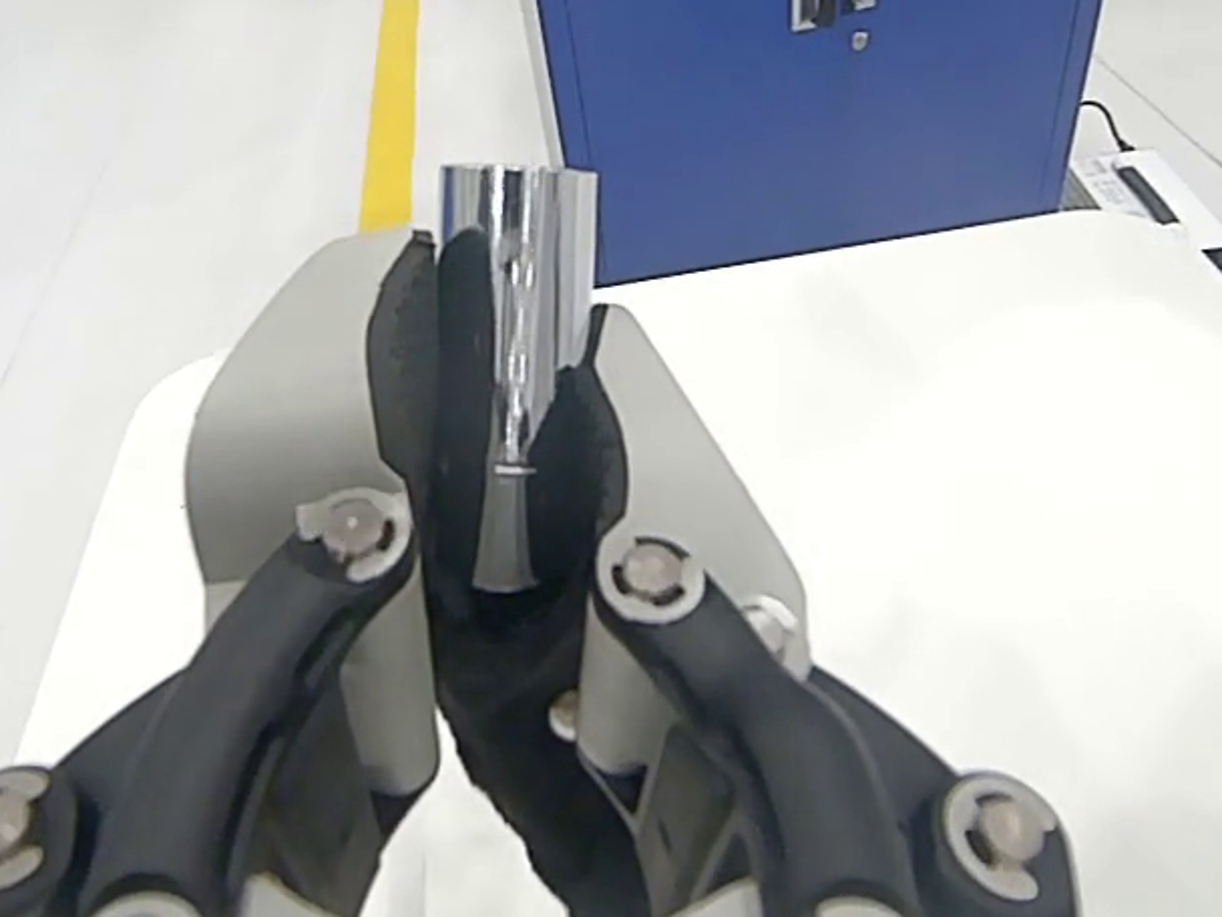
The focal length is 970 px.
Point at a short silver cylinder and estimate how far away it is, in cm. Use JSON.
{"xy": [529, 216], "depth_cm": 10.6}
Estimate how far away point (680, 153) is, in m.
1.122
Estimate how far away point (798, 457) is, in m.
0.452
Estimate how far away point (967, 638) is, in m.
0.371
